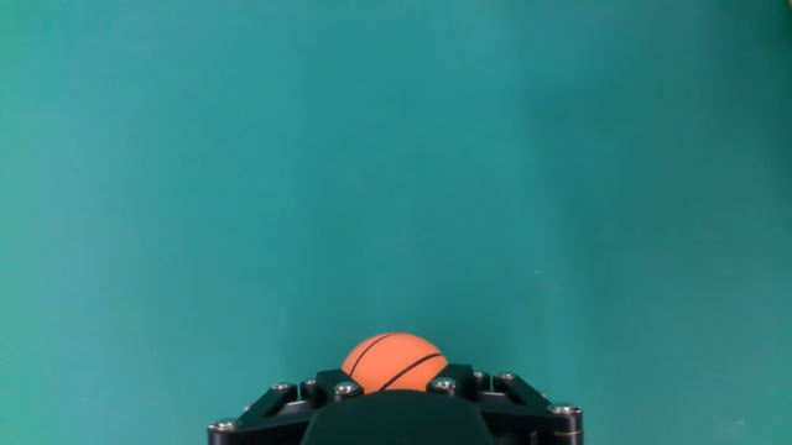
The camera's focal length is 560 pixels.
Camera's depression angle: 84 degrees
